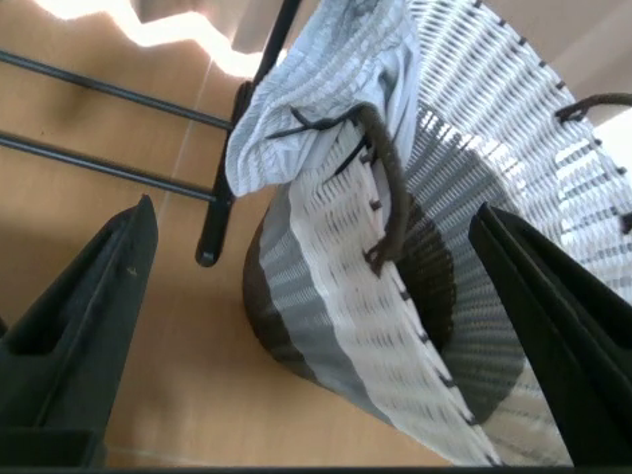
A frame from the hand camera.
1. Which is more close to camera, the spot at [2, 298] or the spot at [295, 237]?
Looking at the spot at [2, 298] and the spot at [295, 237], what sits nearer the lens is the spot at [295, 237].
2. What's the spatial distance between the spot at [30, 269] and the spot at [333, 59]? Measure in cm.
The spot at [30, 269] and the spot at [333, 59] sit about 58.2 centimeters from each other.
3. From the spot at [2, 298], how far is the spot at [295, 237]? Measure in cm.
The distance of the spot at [2, 298] from the spot at [295, 237] is about 47.4 centimeters.
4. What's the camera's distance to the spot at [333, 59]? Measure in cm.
From the viewpoint of this photo, the spot at [333, 59] is 31.3 centimeters away.
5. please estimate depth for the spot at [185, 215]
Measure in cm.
In this image, the depth of the spot at [185, 215] is roughly 73.8 centimeters.
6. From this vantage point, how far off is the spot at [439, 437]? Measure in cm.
From where the picture was taken, the spot at [439, 437] is about 38.1 centimeters away.
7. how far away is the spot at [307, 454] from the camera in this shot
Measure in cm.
From the look of it, the spot at [307, 454] is 71.1 centimeters from the camera.
